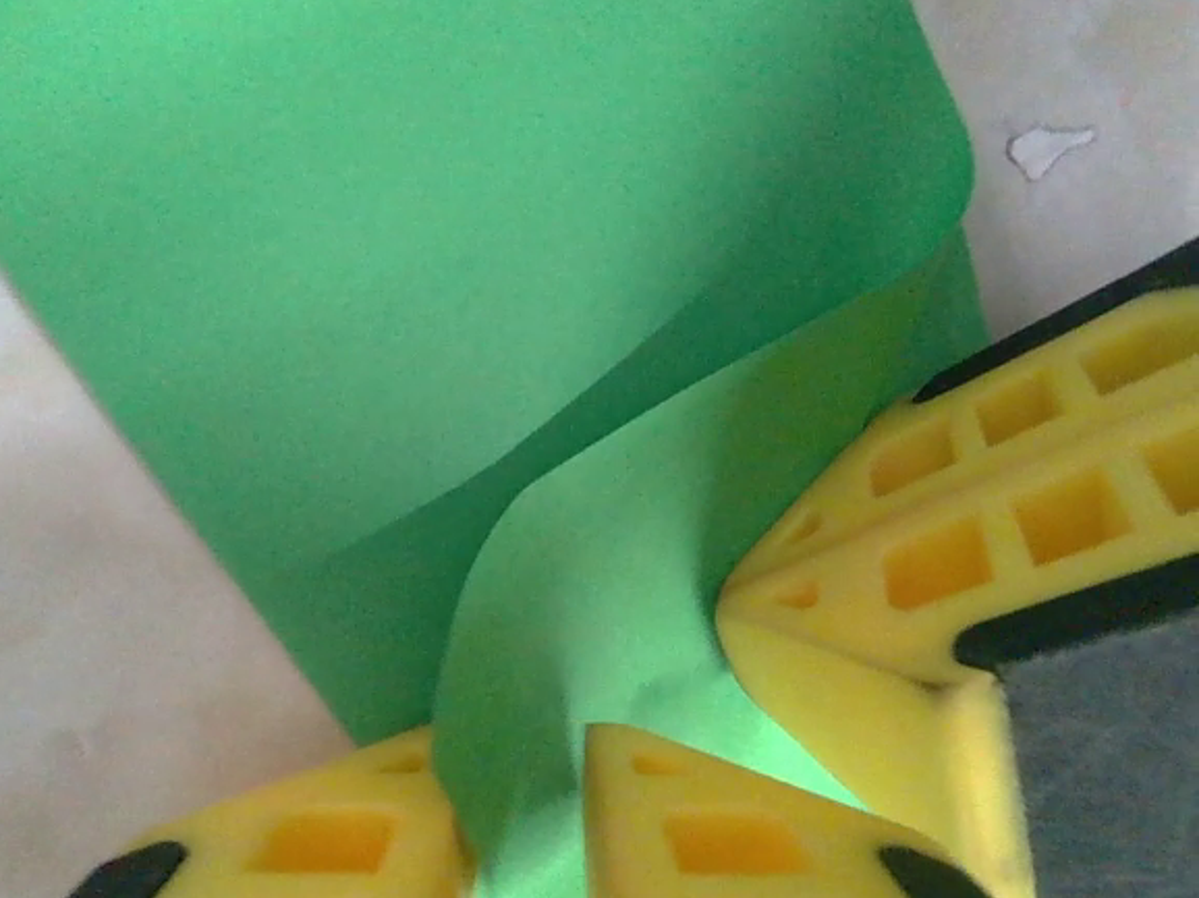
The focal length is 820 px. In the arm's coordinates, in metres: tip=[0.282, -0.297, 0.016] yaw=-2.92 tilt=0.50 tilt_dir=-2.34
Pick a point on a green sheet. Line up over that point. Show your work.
Green sheet: at (372, 231)
Spot straight below the gripper: (528, 763)
Error right in the image ≈ -0.016 m
Error up in the image ≈ 0.058 m
Image right, in the arm's axes = (cos(yaw), sin(yaw)) = (cos(-2.92), sin(-2.92)) = (-0.976, -0.220)
Image up, in the arm's axes = (-sin(yaw), cos(yaw)) = (0.220, -0.976)
Move = error right × image right + error up × image up = -0.016 × (-0.976, -0.220) + 0.058 × (0.220, -0.976) = (0.028, -0.053) m
Target = tip + move = (0.282, -0.297) + (0.028, -0.053) = (0.310, -0.350) m
Distance to move = √(0.028² + (-0.053)²) = 0.060 m
Lined up already (within 0.02 m)? 0.060 ≥ 0.02, so no
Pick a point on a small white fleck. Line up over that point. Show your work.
Small white fleck: at (1040, 146)
Spot straight below the gripper: (528, 763)
Error right in the image ≈ 0.075 m
Error up in the image ≈ 0.072 m
Image right, in the arm's axes = (cos(yaw), sin(yaw)) = (cos(-2.92), sin(-2.92)) = (-0.976, -0.220)
Image up, in the arm's axes = (-sin(yaw), cos(yaw)) = (0.220, -0.976)
Move = error right × image right + error up × image up = 0.075 × (-0.976, -0.220) + 0.072 × (0.220, -0.976) = (-0.057, -0.087) m
Target = tip + move = (0.282, -0.297) + (-0.057, -0.087) = (0.225, -0.384) m
Distance to move = √((-0.057)² + (-0.087)²) = 0.104 m
Lined up already (within 0.02 m)? 0.104 ≥ 0.02, so no
